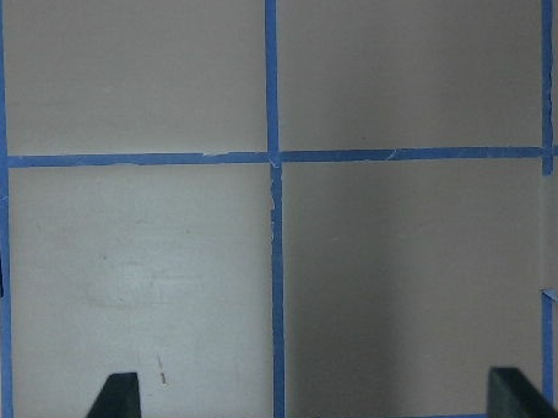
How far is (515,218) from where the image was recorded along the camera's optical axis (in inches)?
20.21

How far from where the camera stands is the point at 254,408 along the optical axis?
0.518 meters

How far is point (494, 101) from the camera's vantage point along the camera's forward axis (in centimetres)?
50.5

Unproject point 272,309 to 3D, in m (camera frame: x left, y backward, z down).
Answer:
(0.006, -0.512, 0.089)

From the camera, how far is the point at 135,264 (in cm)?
50.5

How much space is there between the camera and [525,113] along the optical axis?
507 mm

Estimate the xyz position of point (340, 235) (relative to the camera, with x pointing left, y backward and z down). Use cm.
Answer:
(-5.4, -50.9, 2.4)

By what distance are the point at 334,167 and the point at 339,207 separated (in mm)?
36

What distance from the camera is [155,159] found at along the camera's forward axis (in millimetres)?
499

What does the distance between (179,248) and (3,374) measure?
19.3cm

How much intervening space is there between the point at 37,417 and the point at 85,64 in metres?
0.317

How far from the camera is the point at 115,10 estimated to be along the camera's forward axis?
0.488m

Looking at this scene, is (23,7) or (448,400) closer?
(23,7)

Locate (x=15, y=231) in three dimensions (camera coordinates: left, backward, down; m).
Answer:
(0.233, -0.499, 0.019)

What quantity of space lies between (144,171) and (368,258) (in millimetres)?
214

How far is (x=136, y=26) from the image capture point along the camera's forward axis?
48.9 centimetres

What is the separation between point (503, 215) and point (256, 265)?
22.4cm

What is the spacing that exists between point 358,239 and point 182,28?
24.3 cm

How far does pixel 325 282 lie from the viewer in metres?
0.512
